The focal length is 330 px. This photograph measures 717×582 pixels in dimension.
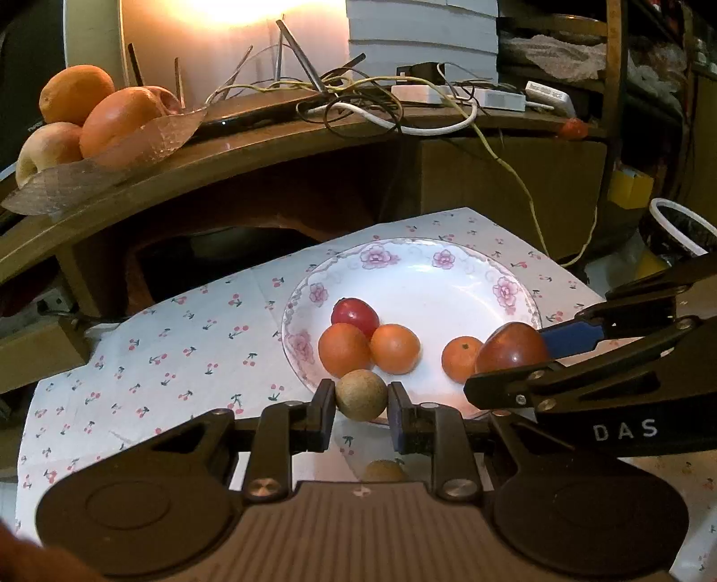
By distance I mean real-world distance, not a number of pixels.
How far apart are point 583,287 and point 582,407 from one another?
25.5 centimetres

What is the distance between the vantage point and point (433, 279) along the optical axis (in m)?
0.280

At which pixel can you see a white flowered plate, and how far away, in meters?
[448, 291], 0.271 meters

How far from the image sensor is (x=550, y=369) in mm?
109

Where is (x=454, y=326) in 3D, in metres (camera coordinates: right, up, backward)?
(0.070, -0.012, -0.245)

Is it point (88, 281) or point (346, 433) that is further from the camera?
point (88, 281)

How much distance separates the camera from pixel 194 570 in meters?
0.034

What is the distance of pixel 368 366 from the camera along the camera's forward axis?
0.689ft

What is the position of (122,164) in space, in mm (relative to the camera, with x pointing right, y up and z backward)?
(-196, 119, -202)

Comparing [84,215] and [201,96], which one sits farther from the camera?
[201,96]

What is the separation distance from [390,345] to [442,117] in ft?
0.913

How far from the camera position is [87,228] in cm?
20.8

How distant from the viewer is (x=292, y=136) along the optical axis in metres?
0.267

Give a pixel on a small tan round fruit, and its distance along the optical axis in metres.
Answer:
(360, 393), 0.146 metres

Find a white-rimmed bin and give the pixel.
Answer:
[681, 228]

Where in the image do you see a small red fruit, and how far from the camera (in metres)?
(356, 314), 0.226 metres

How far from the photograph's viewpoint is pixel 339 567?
0.038 metres

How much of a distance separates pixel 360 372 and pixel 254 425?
6.5cm

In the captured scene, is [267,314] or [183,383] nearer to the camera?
[183,383]

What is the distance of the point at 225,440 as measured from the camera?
8.2 cm

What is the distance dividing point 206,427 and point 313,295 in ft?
0.587
